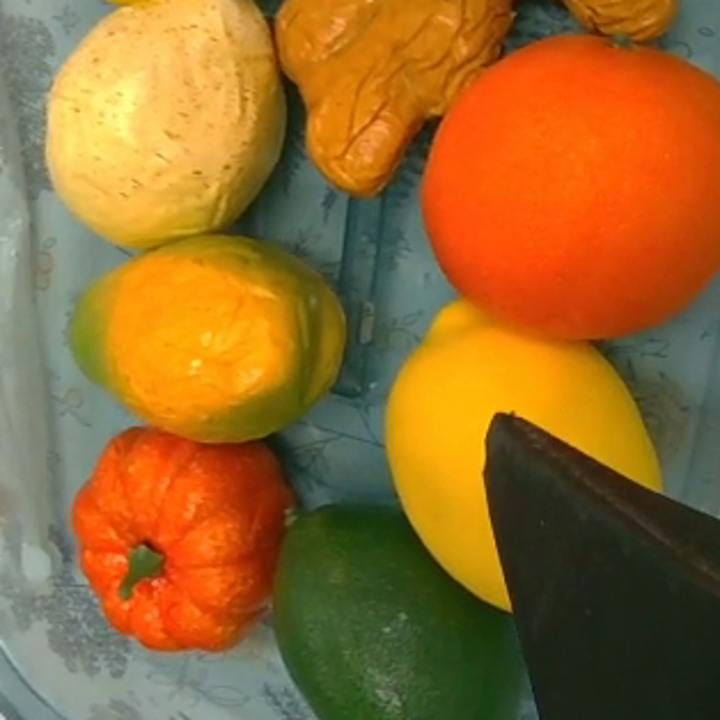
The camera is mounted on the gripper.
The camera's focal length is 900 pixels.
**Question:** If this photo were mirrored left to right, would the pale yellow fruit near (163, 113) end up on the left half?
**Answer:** No

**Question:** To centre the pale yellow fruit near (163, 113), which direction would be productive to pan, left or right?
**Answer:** Left

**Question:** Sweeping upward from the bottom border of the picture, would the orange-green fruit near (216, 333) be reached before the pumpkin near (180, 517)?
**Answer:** No

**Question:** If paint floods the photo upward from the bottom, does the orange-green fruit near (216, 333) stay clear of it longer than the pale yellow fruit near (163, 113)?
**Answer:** No

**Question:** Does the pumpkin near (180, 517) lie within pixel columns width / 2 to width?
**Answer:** No

